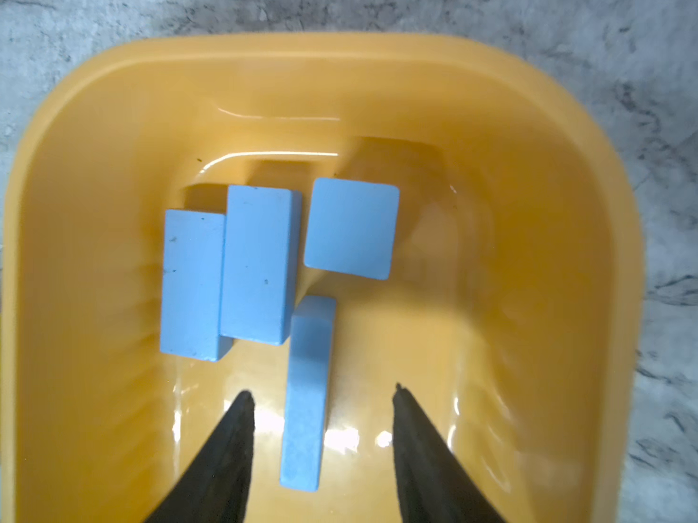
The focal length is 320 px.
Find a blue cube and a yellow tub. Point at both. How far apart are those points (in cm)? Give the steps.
Blue cube: at (353, 208), depth ≈ 10.8 cm
Yellow tub: at (498, 323), depth ≈ 11.7 cm
Gap across the image ≈ 6.7 cm
Depth gap = 11.7 − 10.8 = 0.9 cm
Distance = √(gap across the image² + depth gap²) = √(6.7² + 0.9²) = 6.8 cm
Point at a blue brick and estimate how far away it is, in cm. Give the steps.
Pixel: (315, 313)
Edge pixels: (286, 391), (327, 395)
Size in the image = √((327 − 286)² + (395 − 391)²) = 41 px
True size ≈ 1.5 cm
Distance from the camera = focal length × true size ÷ size in the image = 320 × 1.5 ÷ 41 = 11.7 cm
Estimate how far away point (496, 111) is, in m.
0.078
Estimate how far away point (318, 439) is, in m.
0.116
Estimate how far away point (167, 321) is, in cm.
14.0
